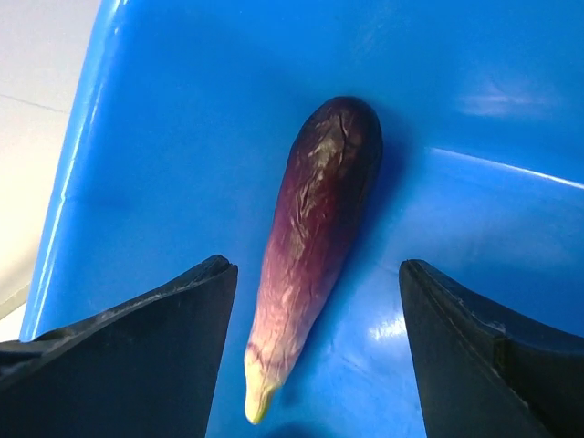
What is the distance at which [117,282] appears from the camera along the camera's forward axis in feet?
0.53

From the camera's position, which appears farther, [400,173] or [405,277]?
[400,173]

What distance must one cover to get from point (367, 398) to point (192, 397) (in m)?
0.12

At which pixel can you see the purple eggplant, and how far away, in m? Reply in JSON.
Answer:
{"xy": [323, 202], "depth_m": 0.174}

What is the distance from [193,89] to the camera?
15.5 cm

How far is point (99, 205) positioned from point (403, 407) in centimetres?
15.9

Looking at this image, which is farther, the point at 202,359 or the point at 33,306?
the point at 33,306

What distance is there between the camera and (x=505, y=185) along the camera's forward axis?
0.535 feet

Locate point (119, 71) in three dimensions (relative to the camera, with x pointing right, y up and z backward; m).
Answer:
(-0.058, 0.050, -0.138)

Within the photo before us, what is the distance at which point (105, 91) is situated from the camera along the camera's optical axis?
138 mm

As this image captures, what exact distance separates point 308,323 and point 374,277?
0.04m

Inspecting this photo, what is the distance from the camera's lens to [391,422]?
0.19m

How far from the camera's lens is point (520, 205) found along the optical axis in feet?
0.52

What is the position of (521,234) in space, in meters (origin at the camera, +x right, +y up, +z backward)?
(0.097, -0.006, -0.158)

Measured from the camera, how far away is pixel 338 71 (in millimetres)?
156

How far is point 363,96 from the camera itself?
0.553ft

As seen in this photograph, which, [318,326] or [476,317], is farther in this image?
[318,326]

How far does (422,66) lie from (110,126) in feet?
0.36
